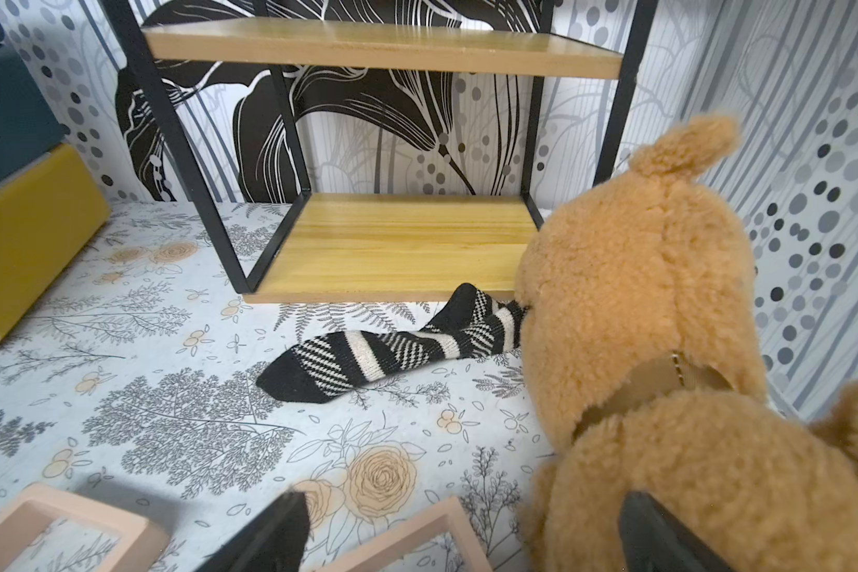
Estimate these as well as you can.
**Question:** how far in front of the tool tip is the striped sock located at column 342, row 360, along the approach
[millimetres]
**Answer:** 123 millimetres

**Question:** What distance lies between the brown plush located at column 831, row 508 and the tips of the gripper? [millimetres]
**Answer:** 90 millimetres

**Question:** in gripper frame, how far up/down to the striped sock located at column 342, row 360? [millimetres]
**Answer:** Down by 38 millimetres

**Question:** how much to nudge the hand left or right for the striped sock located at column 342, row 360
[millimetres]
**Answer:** Left by 79 millimetres

